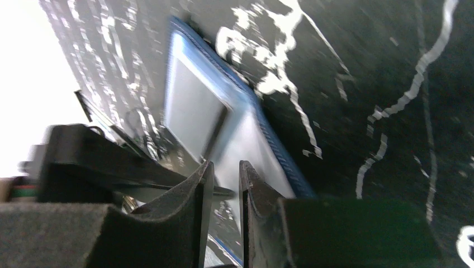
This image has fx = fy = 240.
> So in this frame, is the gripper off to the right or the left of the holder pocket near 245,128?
left
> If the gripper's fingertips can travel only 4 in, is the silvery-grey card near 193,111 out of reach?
no
